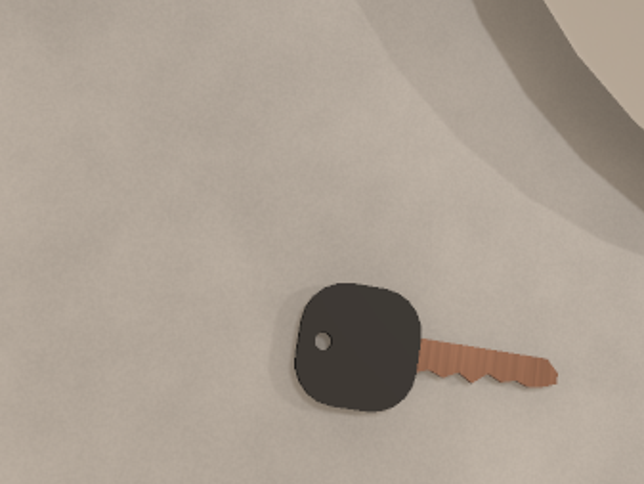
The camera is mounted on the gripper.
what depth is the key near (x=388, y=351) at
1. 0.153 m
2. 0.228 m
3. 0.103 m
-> 2. 0.228 m
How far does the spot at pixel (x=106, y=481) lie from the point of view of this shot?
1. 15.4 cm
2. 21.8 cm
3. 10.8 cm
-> 2. 21.8 cm
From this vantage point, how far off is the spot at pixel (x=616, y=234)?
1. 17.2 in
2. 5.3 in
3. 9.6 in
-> 3. 9.6 in
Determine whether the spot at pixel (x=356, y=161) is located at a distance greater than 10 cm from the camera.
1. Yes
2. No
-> 1. Yes
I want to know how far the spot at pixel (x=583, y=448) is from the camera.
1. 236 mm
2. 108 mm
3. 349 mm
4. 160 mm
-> 1. 236 mm
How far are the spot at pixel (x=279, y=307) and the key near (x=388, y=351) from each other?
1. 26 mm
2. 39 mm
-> 1. 26 mm
